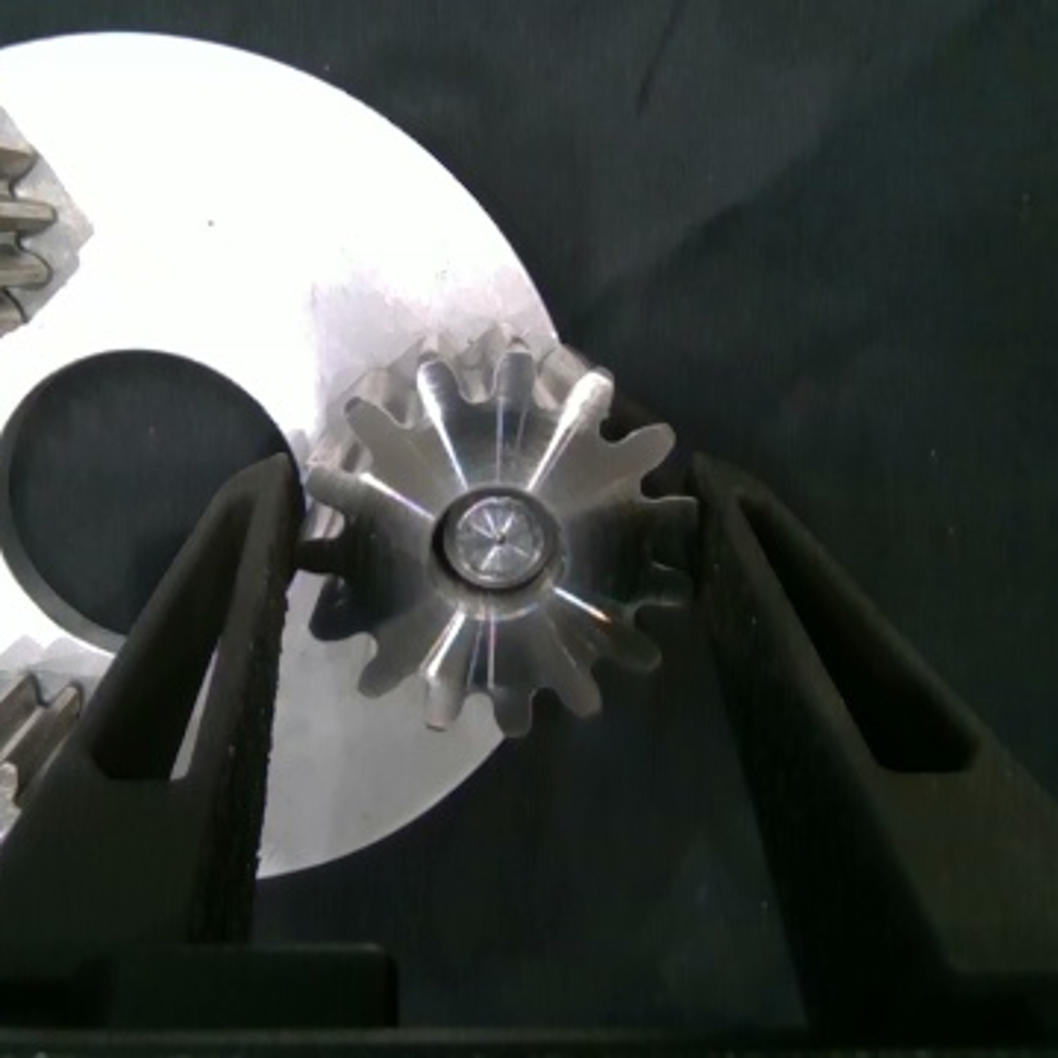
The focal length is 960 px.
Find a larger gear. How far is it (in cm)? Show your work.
Location: (495, 559)
Edges: (488, 336), (520, 732)
Size in the image = sqrt((520 - 488)^2 + (732 - 336)^2) = 397 px
Actual size ≈ 4.8 cm
Depth = focal length * actual size / size in the image = 960 * 4.8 / 397 = 11.6 cm
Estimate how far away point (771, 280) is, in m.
0.140
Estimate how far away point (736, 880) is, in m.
0.171
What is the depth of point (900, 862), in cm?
6.9
